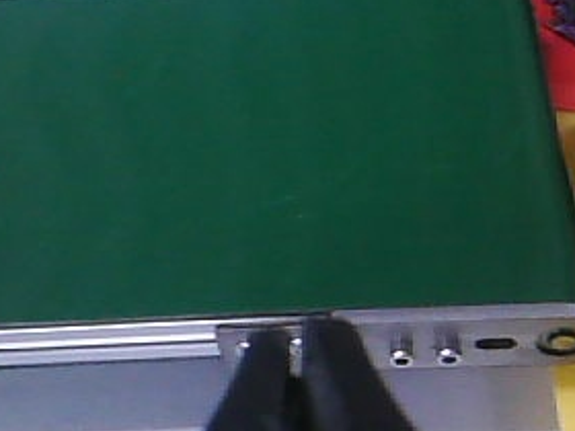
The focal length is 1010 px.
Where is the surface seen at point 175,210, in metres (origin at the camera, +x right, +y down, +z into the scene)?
(-0.036, -0.002, 0.326)

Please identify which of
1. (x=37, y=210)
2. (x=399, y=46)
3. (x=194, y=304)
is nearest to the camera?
(x=194, y=304)

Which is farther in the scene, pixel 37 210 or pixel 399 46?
pixel 399 46

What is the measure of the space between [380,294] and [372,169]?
47mm

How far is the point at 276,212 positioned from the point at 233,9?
0.317 ft

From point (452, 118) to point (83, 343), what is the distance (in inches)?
5.49

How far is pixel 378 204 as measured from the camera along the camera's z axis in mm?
319

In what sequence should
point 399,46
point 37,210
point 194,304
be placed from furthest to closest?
point 399,46
point 37,210
point 194,304

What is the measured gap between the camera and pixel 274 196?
1.070 ft

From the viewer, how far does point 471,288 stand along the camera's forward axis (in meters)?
0.30

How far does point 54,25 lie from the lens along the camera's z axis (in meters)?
0.38

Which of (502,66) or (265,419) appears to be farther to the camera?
(502,66)

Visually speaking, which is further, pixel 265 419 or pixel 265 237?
pixel 265 237

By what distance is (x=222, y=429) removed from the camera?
0.296 feet

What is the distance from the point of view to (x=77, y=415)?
0.37 metres

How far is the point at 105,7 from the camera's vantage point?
385 millimetres

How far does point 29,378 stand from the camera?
37.7 centimetres

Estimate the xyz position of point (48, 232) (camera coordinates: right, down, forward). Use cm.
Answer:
(-7.7, 0.5, 32.6)

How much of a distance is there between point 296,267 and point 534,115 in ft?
0.32

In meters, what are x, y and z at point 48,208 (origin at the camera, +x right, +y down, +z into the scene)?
(-0.078, -0.003, 0.332)

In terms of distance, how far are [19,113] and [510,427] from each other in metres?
0.20

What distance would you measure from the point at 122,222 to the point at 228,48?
8.2cm

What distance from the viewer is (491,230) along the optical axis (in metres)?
0.31
